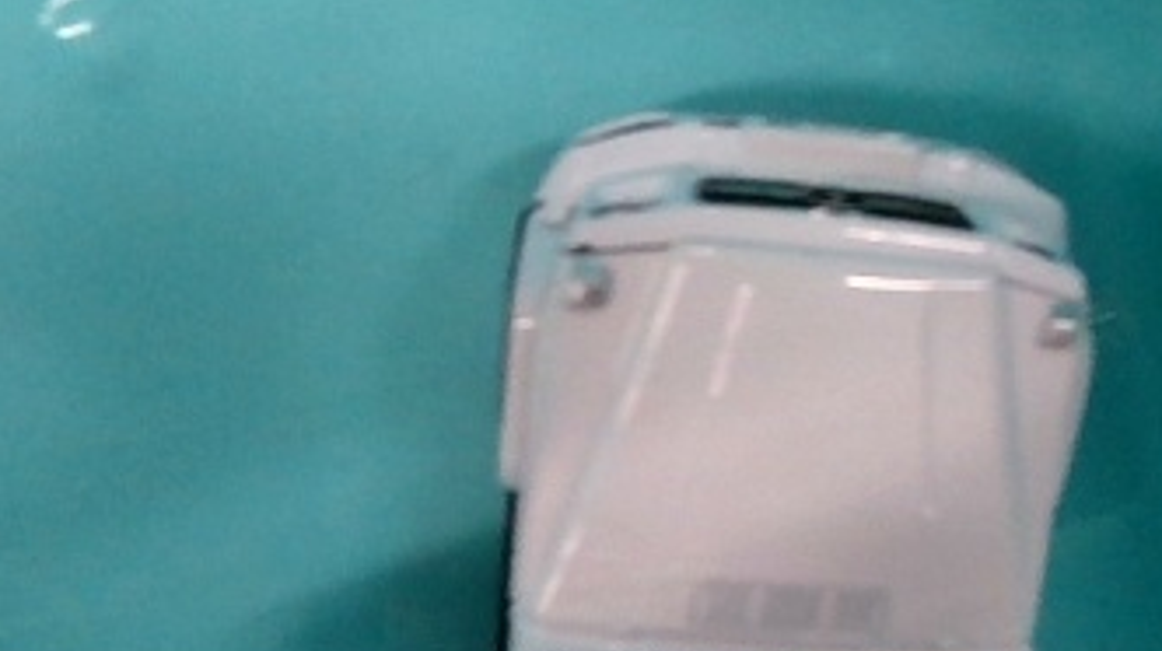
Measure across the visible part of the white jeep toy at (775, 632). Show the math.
Actual size ≈ 4.4 cm
Endpoints: (504, 626), (1029, 639)
Size in pixels = √((1029 - 504)² + (639 - 626)²) = 525 px
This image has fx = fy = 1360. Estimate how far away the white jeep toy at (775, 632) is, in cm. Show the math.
Depth = focal length × actual size / size in pixels = 1360 × 4.4 / 525 = 11.4 cm
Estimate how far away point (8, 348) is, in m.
0.137
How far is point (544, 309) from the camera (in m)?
0.107
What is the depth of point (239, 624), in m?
0.154
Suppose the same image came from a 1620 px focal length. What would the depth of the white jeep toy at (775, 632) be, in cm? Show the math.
Depth = focal length × actual size / size in pixels = 1620 × 4.4 / 525 = 13.6 cm
